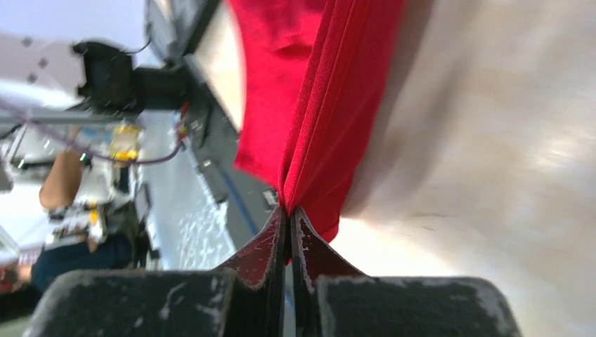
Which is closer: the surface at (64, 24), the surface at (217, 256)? the surface at (217, 256)
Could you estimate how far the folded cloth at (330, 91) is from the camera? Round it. 13 cm
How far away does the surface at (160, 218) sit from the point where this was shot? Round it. 70 cm
